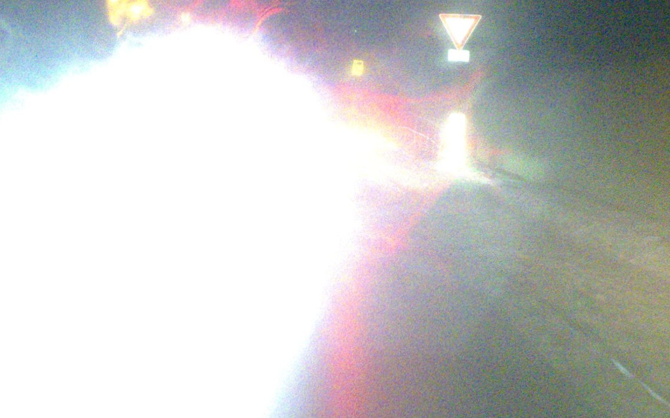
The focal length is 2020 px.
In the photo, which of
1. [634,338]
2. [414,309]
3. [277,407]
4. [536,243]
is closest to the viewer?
[277,407]

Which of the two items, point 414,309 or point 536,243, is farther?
point 536,243

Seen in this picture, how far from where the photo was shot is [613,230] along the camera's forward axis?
22.7m

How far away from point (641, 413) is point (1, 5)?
103 feet

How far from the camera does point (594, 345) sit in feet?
42.5

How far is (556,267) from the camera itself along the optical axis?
60.8ft

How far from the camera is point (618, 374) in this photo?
11590 millimetres

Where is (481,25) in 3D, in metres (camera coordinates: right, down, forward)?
(2.93, -3.63, 40.19)

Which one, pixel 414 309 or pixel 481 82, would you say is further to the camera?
pixel 481 82

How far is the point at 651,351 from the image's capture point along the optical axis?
1220 centimetres

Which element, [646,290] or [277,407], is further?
[646,290]

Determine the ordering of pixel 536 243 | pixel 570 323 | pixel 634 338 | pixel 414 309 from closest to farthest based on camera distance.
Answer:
pixel 634 338 < pixel 570 323 < pixel 414 309 < pixel 536 243

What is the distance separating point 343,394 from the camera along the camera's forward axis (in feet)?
35.5

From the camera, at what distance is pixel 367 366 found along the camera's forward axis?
12259 millimetres

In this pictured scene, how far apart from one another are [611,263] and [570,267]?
0.58 m

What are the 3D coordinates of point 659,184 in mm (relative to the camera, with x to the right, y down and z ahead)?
(4157, -309, 25954)

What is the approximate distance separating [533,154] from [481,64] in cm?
206

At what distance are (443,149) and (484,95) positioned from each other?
1.35 m

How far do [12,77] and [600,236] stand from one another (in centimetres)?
2000

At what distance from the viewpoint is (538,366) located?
1217 cm

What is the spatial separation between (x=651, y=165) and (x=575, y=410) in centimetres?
1642

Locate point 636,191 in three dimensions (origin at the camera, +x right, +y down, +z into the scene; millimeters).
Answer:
(4175, -236, 28072)

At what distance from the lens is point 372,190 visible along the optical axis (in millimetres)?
25300
